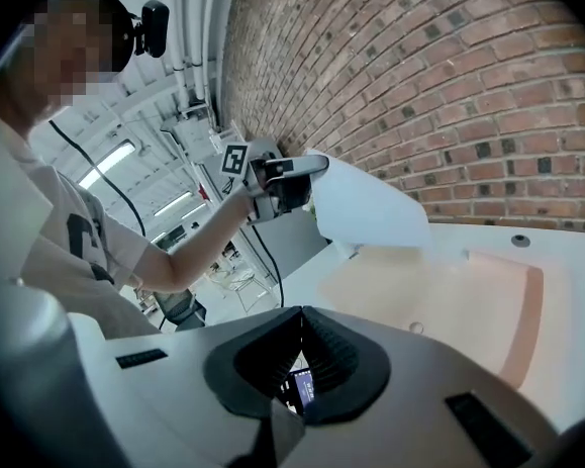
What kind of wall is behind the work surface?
It's a brick wall in reddish-brown tones.
Give an estimate of the distance between point (x=203, y=241) and the paper @ (x=370, y=209). Answer in feet.
1.0 feet.
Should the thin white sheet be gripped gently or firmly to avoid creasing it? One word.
Gently
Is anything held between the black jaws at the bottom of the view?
No, nothing
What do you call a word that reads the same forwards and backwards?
A palindrome
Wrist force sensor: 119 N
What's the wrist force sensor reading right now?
The wrist force sensor reads 119 N.
